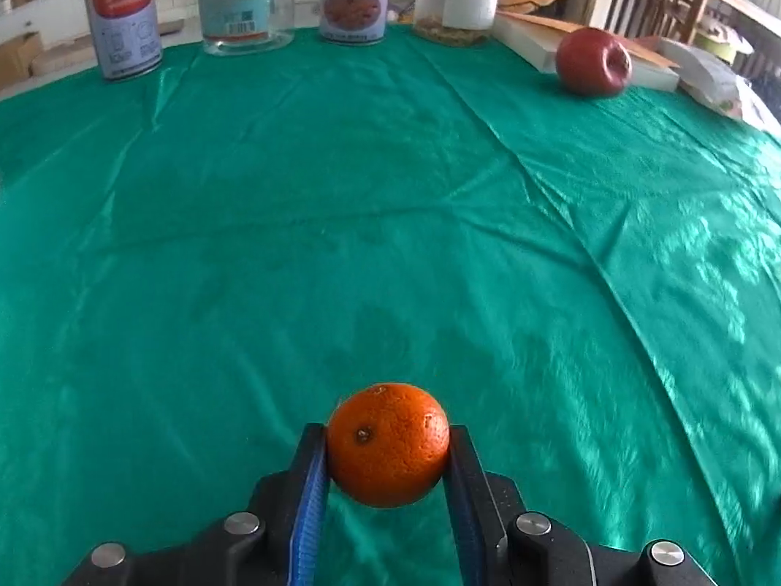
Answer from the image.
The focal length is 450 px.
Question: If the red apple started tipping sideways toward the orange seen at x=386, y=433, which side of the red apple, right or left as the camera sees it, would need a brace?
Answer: Left.

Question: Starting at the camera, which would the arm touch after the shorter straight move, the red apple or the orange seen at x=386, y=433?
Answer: The orange.

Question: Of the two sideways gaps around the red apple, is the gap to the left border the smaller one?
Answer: No.

